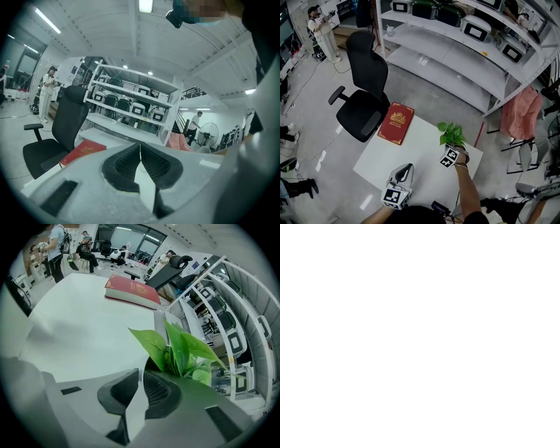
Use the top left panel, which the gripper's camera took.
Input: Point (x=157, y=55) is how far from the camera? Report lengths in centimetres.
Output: 173.5 centimetres
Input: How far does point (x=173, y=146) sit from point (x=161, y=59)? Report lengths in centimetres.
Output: 270.0 centimetres
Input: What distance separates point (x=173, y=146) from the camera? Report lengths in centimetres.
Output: 152.4 centimetres
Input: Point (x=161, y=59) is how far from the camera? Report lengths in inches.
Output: 72.3 inches
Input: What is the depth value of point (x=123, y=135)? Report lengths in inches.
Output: 74.4 inches
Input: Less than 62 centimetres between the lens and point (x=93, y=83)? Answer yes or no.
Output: no
